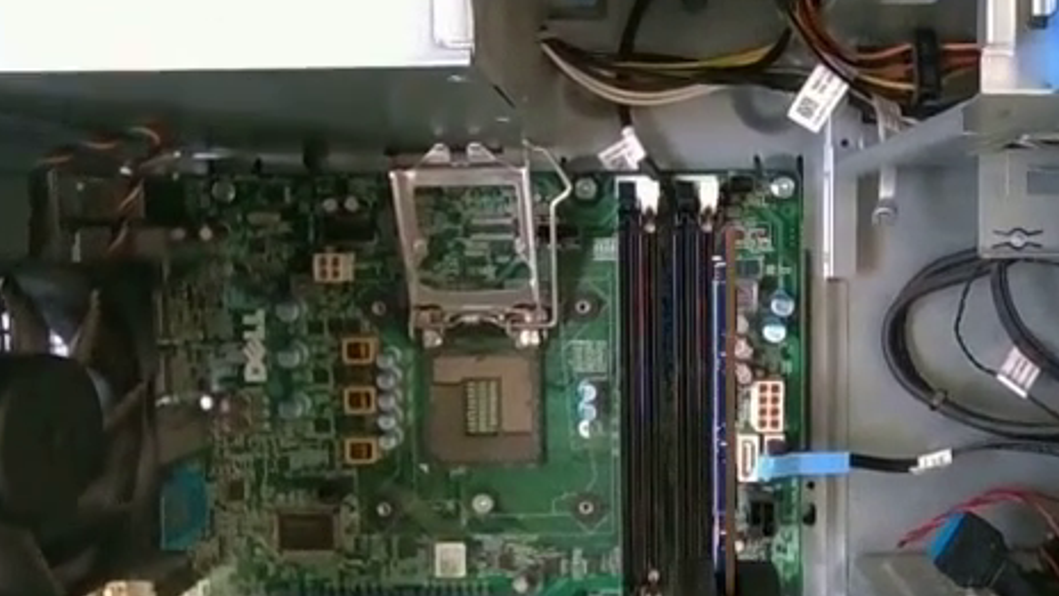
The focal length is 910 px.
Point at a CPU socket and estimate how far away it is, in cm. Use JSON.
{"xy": [475, 403], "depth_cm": 33.0}
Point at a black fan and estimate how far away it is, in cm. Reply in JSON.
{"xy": [35, 439], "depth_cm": 22.8}
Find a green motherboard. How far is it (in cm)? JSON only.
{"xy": [300, 508], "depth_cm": 33.2}
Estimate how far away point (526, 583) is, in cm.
33.6
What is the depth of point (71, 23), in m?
0.184
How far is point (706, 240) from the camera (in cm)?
32.4
